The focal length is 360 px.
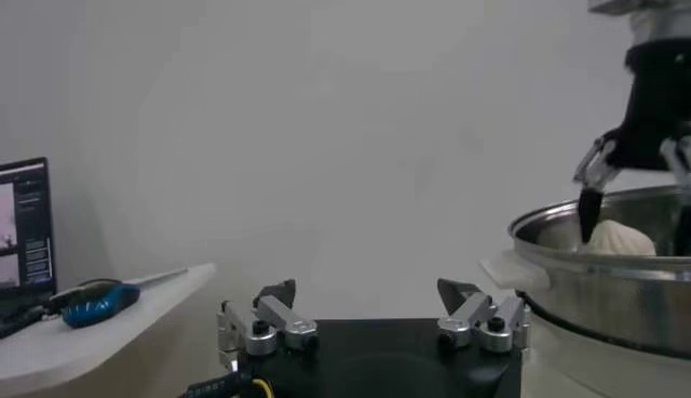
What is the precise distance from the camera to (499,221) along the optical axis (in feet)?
2.170

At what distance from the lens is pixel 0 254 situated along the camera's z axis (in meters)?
0.604

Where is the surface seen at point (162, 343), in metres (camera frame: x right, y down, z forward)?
(-0.381, 0.287, 0.718)

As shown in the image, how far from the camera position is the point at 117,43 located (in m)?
0.678

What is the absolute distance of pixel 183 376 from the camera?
0.721m

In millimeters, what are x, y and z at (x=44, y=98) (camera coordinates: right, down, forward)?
(-601, -204, 694)

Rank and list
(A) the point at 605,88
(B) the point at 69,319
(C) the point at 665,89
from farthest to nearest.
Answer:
(A) the point at 605,88 > (B) the point at 69,319 > (C) the point at 665,89

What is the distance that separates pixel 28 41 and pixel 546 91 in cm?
99.1

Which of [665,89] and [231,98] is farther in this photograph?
[231,98]

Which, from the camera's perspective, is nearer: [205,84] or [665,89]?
[665,89]

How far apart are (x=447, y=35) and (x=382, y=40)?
0.118 m

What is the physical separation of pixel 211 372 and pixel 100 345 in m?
0.445

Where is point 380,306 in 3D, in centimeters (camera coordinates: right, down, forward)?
(6.2, 20.3, 69.2)

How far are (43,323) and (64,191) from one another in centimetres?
36.2

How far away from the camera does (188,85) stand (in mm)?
676

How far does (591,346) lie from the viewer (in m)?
0.288

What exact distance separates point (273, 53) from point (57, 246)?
1.905 ft

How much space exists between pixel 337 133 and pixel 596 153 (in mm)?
416

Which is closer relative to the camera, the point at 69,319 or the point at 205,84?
the point at 69,319

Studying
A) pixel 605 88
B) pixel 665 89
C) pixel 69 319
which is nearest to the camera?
pixel 665 89

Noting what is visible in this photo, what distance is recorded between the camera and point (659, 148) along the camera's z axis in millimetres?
321

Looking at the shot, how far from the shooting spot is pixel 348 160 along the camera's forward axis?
2.195ft

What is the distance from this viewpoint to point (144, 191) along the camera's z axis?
2.282 feet
